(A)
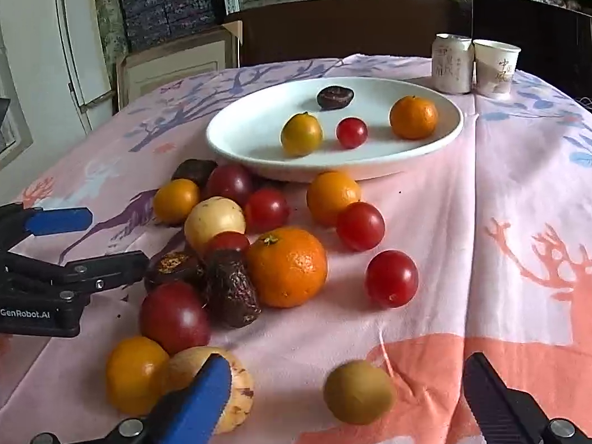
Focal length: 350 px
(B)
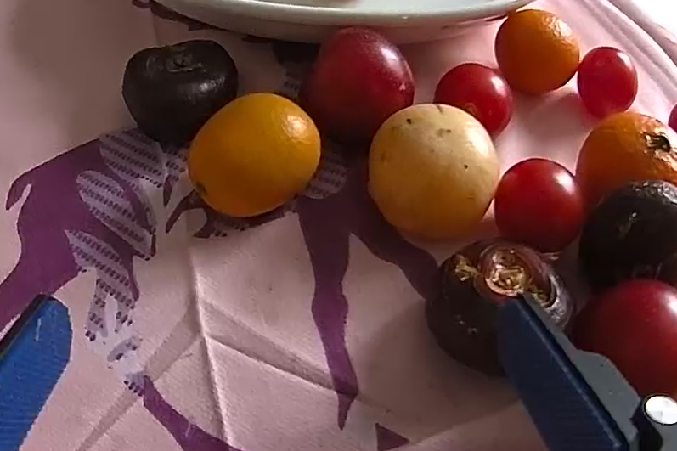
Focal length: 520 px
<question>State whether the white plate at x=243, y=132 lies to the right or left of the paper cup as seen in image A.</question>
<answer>Left</answer>
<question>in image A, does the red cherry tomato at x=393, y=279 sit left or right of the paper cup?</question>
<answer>Left</answer>
